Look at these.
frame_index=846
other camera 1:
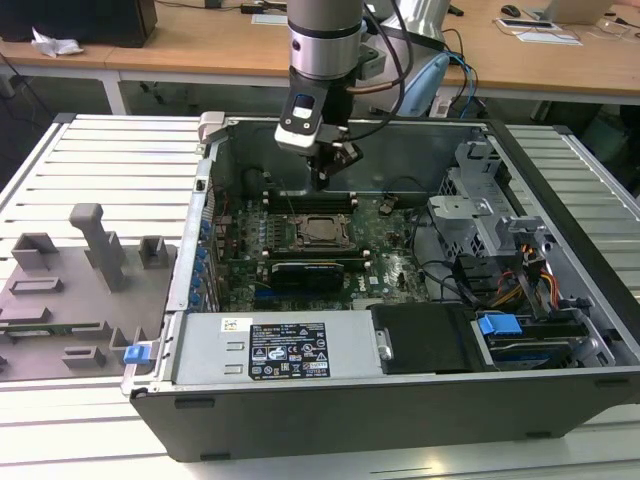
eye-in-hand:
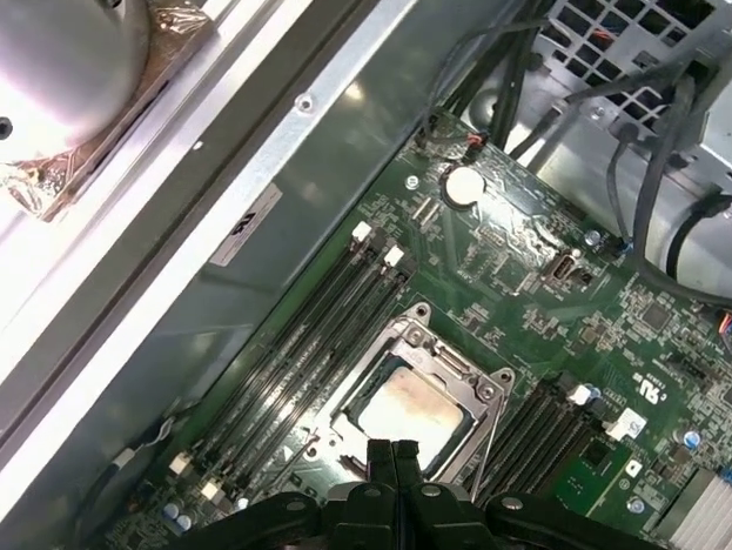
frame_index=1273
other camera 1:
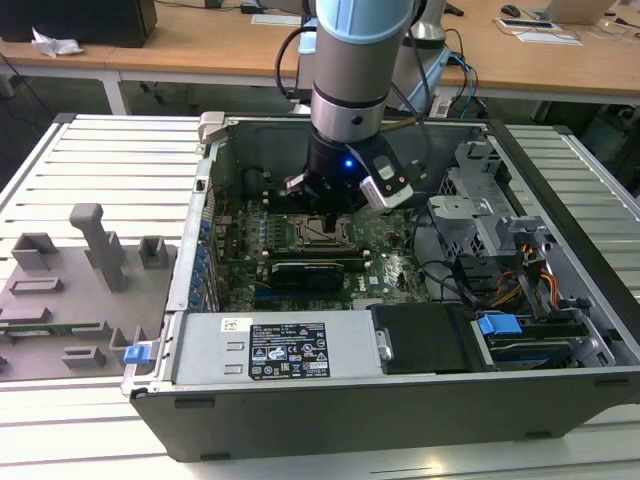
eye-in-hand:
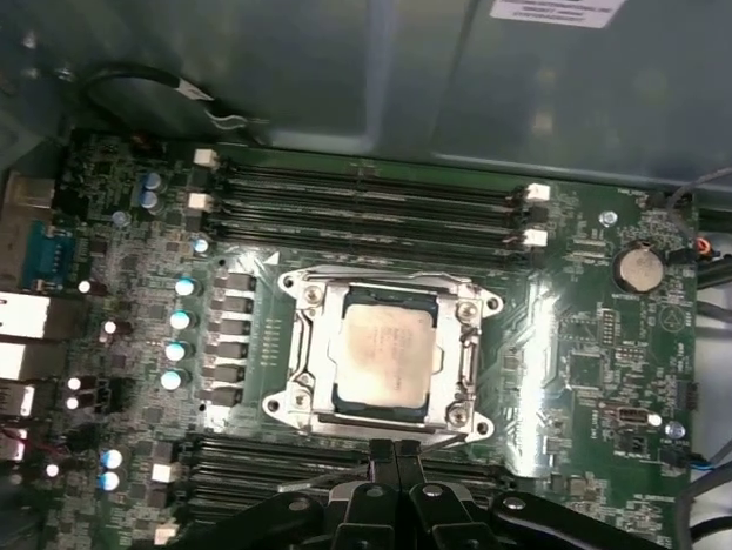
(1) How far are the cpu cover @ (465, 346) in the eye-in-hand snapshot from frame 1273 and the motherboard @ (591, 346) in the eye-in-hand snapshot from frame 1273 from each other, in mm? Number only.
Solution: 60
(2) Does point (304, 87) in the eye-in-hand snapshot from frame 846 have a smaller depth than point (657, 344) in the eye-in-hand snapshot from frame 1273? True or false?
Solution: true
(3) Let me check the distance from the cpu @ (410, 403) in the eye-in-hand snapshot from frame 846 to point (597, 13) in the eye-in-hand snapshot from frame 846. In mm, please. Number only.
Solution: 208
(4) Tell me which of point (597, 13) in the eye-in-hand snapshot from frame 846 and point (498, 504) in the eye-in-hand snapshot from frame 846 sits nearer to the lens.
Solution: point (498, 504) in the eye-in-hand snapshot from frame 846
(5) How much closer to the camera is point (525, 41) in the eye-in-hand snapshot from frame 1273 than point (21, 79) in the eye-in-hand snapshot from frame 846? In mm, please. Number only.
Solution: 101
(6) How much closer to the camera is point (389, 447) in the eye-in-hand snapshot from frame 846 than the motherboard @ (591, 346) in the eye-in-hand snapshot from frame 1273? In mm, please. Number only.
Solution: 65
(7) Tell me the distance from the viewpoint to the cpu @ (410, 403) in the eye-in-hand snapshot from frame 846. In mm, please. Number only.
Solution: 236
